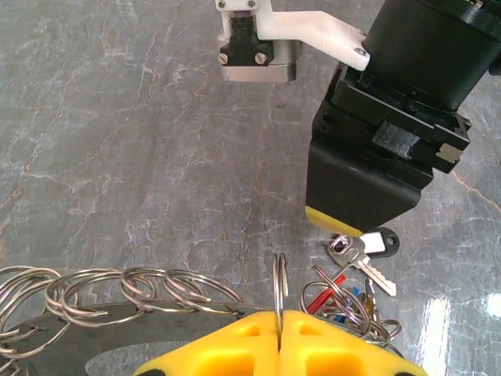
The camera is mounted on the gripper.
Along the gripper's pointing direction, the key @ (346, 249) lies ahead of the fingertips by 5.6 in.
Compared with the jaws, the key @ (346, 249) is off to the right.
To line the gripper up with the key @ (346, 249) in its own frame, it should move 1.8 in to the right and 2.9 in down.
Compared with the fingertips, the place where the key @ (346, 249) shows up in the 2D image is higher.
